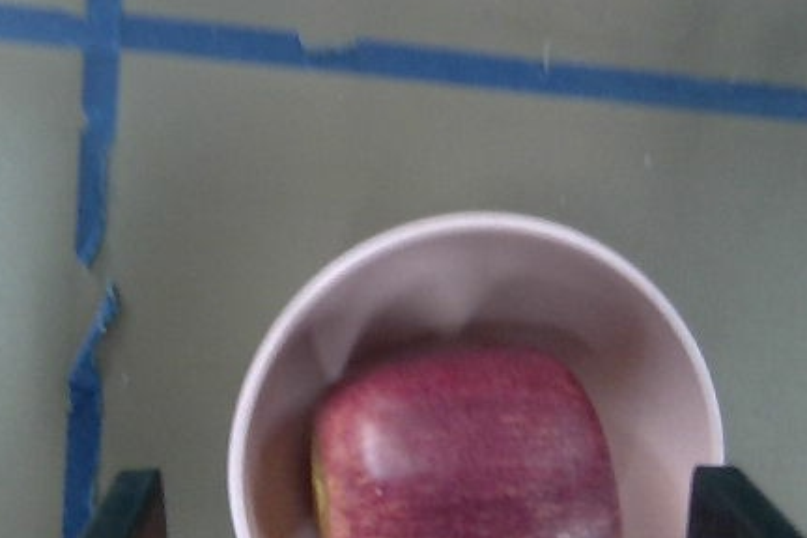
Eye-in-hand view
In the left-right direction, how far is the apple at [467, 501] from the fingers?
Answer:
1.3 cm to the right
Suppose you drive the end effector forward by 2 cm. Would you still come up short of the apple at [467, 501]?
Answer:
Yes
